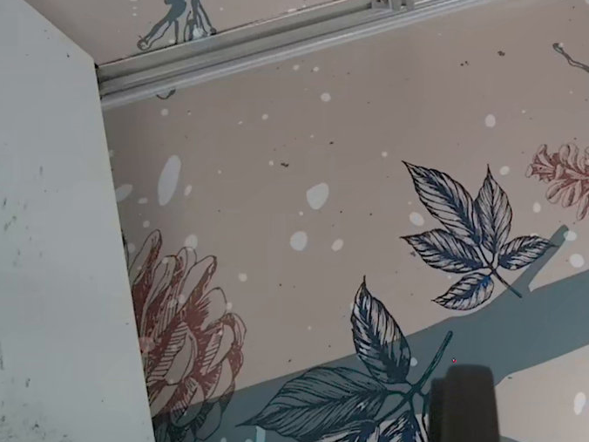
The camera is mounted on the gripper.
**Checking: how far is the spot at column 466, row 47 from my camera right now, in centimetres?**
79.7 cm

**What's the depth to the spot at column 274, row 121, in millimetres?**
850 mm

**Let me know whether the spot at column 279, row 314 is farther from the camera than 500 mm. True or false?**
true

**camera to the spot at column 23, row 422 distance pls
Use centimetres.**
55.4 cm

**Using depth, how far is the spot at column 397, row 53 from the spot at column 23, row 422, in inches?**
22.8 in

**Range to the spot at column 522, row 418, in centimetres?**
67.0 cm

